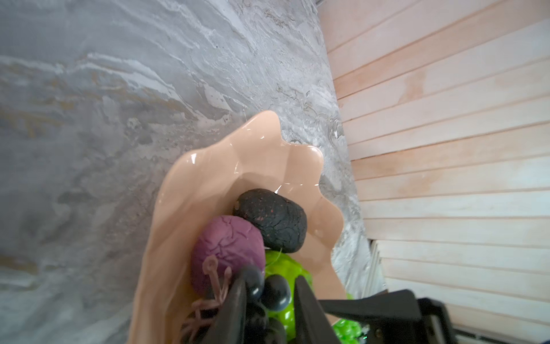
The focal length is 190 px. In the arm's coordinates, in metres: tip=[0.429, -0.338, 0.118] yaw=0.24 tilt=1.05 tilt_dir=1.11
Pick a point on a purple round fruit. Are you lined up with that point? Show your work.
Purple round fruit: at (230, 239)
Where the gripper would land if lowered straight down: (251, 285)
Offset right in the image ≈ 0.012 m, after correcting for the viewing angle (in raw pixels, the point is left of the landing spot)
Offset up in the image ≈ 0.021 m
Image right, in the arm's axes = (cos(yaw), sin(yaw)) = (cos(0.24), sin(0.24)) = (0.971, 0.238)
Image up, in the arm's axes = (-sin(yaw), cos(yaw)) = (-0.238, 0.971)
Move = offset right · image right + offset up · image up = 0.012 · (0.971, 0.238) + 0.021 · (-0.238, 0.971) = (0.007, 0.023) m
Goal = tip + move = (0.429, -0.338) + (0.007, 0.023) = (0.436, -0.315) m
Length of the move = √(0.007² + 0.023²) = 0.024 m
Lined up (within 0.02 m)? 0.024 ≥ 0.02, so no
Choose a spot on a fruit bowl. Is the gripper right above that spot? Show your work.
Fruit bowl: at (253, 159)
Where the gripper would land if lowered straight down: (251, 285)
Offset right in the image ≈ 0.051 m
Offset up in the image ≈ 0.092 m
Image right, in the arm's axes = (cos(yaw), sin(yaw)) = (cos(0.24), sin(0.24)) = (0.971, 0.238)
Image up, in the arm's axes = (-sin(yaw), cos(yaw)) = (-0.238, 0.971)
Move = offset right · image right + offset up · image up = 0.051 · (0.971, 0.238) + 0.092 · (-0.238, 0.971) = (0.028, 0.101) m
Goal = tip + move = (0.429, -0.338) + (0.028, 0.101) = (0.457, -0.237) m
Length of the move = √(0.028² + 0.101²) = 0.105 m
Lined up (within 0.02 m)? 0.105 ≥ 0.02, so no
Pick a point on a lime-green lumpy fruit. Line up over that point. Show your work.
Lime-green lumpy fruit: at (281, 265)
Where the gripper would land if lowered straight down: (251, 285)
Offset right in the image ≈ 0.066 m
Offset up in the image ≈ -0.001 m
Image right, in the arm's axes = (cos(yaw), sin(yaw)) = (cos(0.24), sin(0.24)) = (0.971, 0.238)
Image up, in the arm's axes = (-sin(yaw), cos(yaw)) = (-0.238, 0.971)
Move = offset right · image right + offset up · image up = 0.066 · (0.971, 0.238) + (-0.001) · (-0.238, 0.971) = (0.064, 0.015) m
Goal = tip + move = (0.429, -0.338) + (0.064, 0.015) = (0.493, -0.323) m
Length of the move = √(0.064² + 0.015²) = 0.066 m
Lined up already (within 0.02 m)? 0.066 ≥ 0.02, so no
